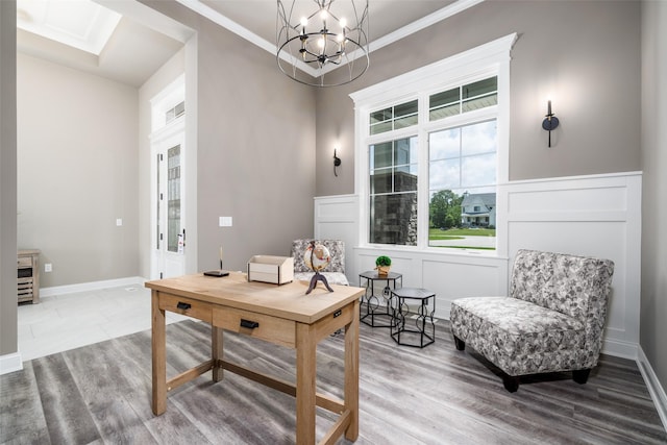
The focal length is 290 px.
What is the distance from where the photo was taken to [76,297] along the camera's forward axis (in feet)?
14.2

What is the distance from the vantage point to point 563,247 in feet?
8.76

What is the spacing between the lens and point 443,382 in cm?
208

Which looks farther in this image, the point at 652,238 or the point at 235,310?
the point at 652,238

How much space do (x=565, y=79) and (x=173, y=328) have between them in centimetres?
457

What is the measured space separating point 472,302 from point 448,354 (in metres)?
0.50

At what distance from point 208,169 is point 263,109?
1187 millimetres

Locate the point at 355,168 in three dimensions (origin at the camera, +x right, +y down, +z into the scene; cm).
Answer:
(32, -78, 419)

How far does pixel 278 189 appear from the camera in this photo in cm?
416

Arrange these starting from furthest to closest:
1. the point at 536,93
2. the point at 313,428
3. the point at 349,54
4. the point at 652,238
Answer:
the point at 349,54 → the point at 536,93 → the point at 652,238 → the point at 313,428

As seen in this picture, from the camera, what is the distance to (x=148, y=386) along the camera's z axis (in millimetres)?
2039

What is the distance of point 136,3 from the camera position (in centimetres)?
278

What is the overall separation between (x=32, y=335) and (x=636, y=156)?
577 centimetres

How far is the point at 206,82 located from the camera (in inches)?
131

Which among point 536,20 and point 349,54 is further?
point 349,54

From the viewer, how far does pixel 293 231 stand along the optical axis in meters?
4.39

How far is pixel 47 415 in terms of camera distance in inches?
68.3

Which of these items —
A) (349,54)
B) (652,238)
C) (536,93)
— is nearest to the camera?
(652,238)

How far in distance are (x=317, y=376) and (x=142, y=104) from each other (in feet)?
18.1

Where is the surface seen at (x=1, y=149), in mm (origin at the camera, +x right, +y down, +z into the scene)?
(-2467, -542, 2164)

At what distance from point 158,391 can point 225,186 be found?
2334mm

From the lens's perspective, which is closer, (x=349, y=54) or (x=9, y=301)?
(x=9, y=301)

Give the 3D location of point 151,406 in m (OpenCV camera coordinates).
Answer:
(-1.12, 1.14, 1.80)
